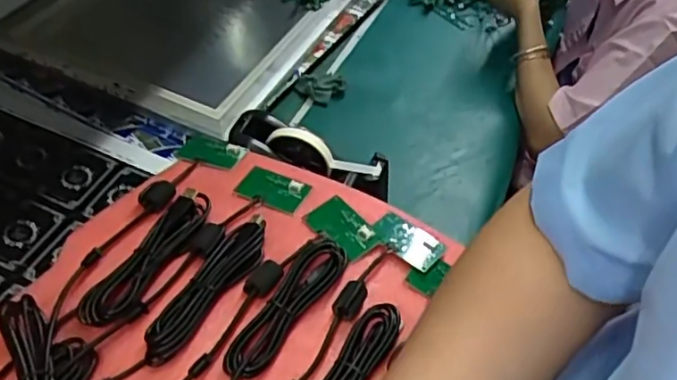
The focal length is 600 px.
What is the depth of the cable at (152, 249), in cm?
53.3
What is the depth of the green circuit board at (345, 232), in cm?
58.1
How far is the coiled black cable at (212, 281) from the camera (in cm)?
51.8
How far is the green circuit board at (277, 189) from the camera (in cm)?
62.4
